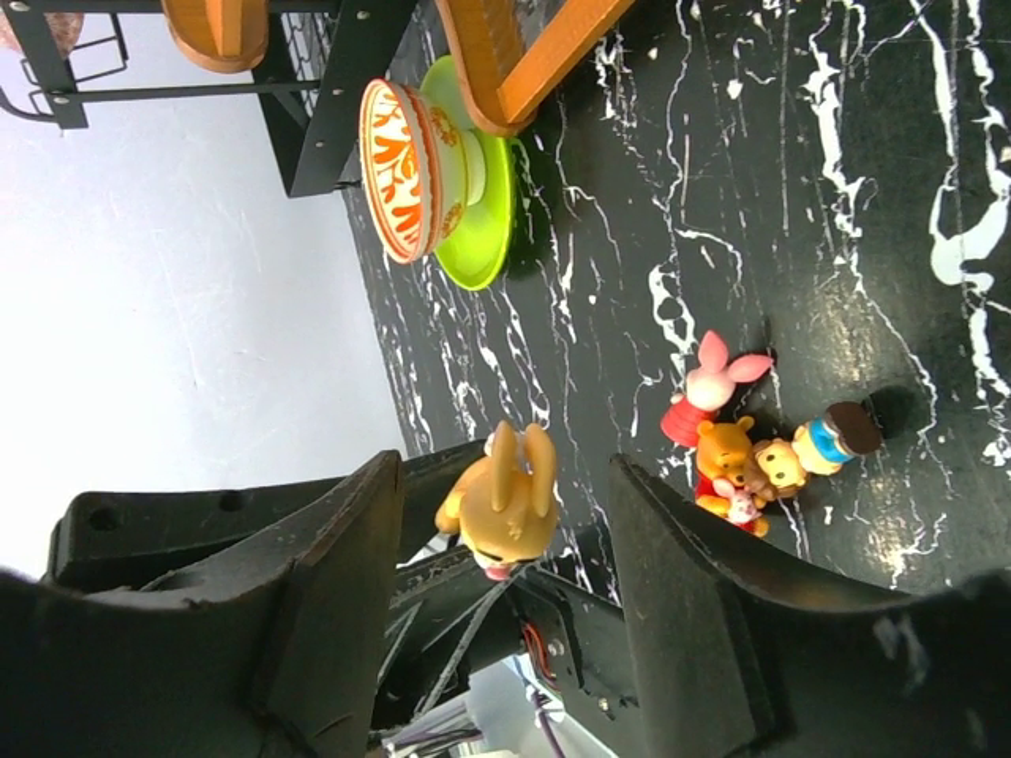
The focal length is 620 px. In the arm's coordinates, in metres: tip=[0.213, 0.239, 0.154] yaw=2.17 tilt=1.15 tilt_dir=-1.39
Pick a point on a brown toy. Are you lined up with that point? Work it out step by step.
Brown toy: at (499, 506)
Where the gripper would land if lowered vertically: (504, 466)
Error right in the picture ≈ 0.011 m
Error up in the picture ≈ -0.002 m
Picture right, in the arm's axes = (cos(yaw), sin(yaw)) = (cos(2.17), sin(2.17)) = (-0.564, 0.826)
Picture up, in the arm's axes = (-sin(yaw), cos(yaw)) = (-0.826, -0.564)
Move = error right × picture right + error up × picture up = 0.011 × (-0.564, 0.826) + (-0.002) × (-0.826, -0.564) = (-0.005, 0.010) m
New position = tip + move = (0.213, 0.239) + (-0.005, 0.010) = (0.208, 0.249) m
Distance to move = √((-0.005)² + 0.010²) = 0.011 m
Lined up (within 0.02 m)? 0.011 < 0.02, so yes
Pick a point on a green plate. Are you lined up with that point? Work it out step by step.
Green plate: at (471, 253)
Where the gripper would land if lowered vertically: (504, 466)
Error right in the picture ≈ -0.294 m
Error up in the picture ≈ -0.037 m, ignoring height (the point only appears above the landing spot because of the viewpoint)
Picture right, in the arm's axes = (cos(yaw), sin(yaw)) = (cos(2.17), sin(2.17)) = (-0.564, 0.826)
Picture up, in the arm's axes = (-sin(yaw), cos(yaw)) = (-0.826, -0.564)
Move = error right × picture right + error up × picture up = -0.294 × (-0.564, 0.826) + (-0.037) × (-0.826, -0.564) = (0.196, -0.222) m
New position = tip + move = (0.213, 0.239) + (0.196, -0.222) = (0.409, 0.017) m
Distance to move = √(0.196² + (-0.222)²) = 0.296 m
Lined up (within 0.02 m)? 0.296 ≥ 0.02, so no
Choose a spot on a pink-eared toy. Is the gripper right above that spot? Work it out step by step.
Pink-eared toy: at (711, 386)
Where the gripper would land if lowered vertically: (504, 466)
Error right in the picture ≈ -0.054 m, ignoring height (the point only appears right of the landing spot because of the viewpoint)
Error up in the picture ≈ -0.033 m, ignoring height (the point only appears above the landing spot because of the viewpoint)
Picture right, in the arm's axes = (cos(yaw), sin(yaw)) = (cos(2.17), sin(2.17)) = (-0.564, 0.826)
Picture up, in the arm's axes = (-sin(yaw), cos(yaw)) = (-0.826, -0.564)
Move = error right × picture right + error up × picture up = -0.054 × (-0.564, 0.826) + (-0.033) × (-0.826, -0.564) = (0.058, -0.026) m
New position = tip + move = (0.213, 0.239) + (0.058, -0.026) = (0.271, 0.213) m
Distance to move = √(0.058² + (-0.026)²) = 0.064 m
Lined up (within 0.02 m)? 0.064 ≥ 0.02, so no
